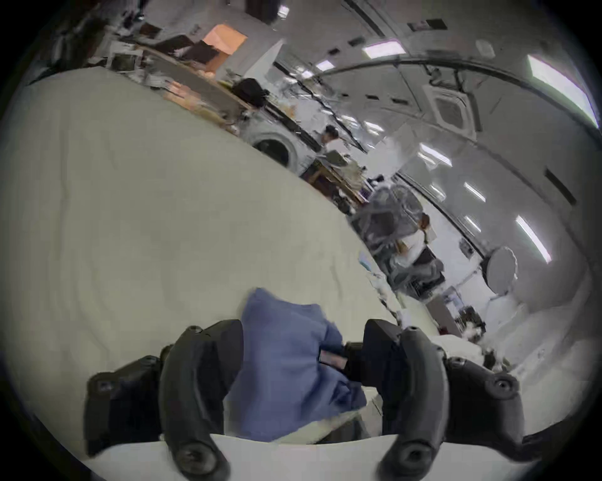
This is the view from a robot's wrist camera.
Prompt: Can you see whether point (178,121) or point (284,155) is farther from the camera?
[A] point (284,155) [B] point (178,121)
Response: [A] point (284,155)

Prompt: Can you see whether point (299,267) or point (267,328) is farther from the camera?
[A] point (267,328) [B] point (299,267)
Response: [B] point (299,267)

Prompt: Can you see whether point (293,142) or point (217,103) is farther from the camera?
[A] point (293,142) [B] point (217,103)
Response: [A] point (293,142)

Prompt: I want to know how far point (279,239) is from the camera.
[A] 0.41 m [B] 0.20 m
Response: [A] 0.41 m

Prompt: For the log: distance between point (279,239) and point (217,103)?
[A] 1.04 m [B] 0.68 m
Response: [A] 1.04 m

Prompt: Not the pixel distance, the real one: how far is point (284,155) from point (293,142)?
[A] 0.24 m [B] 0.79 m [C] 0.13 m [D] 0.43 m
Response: [C] 0.13 m

